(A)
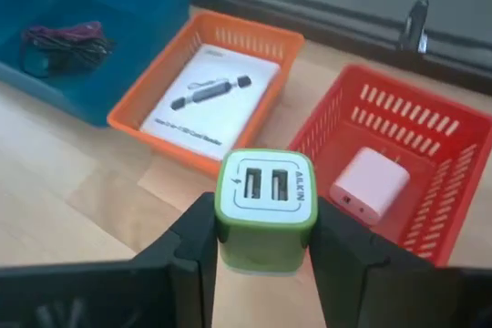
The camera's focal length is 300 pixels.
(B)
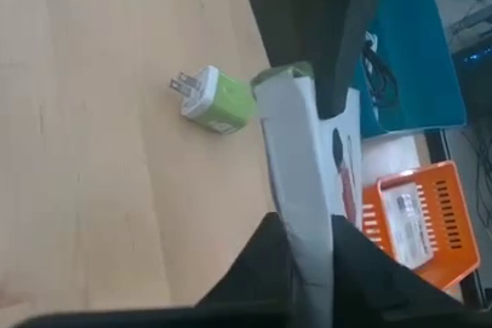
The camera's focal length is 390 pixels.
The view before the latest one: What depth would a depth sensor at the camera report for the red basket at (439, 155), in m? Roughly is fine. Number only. 0.25
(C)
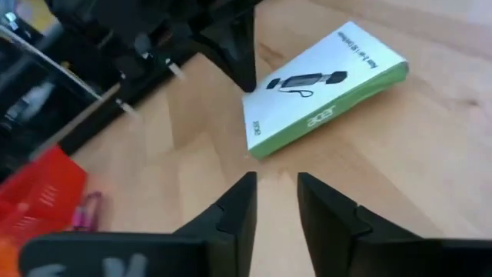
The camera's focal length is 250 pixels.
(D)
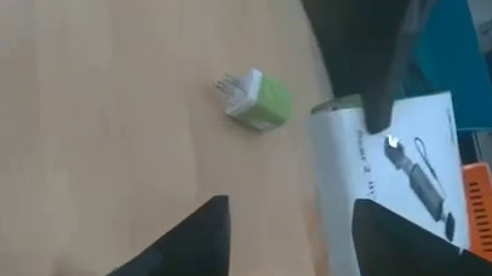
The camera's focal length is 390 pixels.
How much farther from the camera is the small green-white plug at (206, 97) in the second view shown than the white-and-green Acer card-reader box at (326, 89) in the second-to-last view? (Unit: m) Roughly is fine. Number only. 0.07
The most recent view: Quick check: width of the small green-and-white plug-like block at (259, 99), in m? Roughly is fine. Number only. 0.05
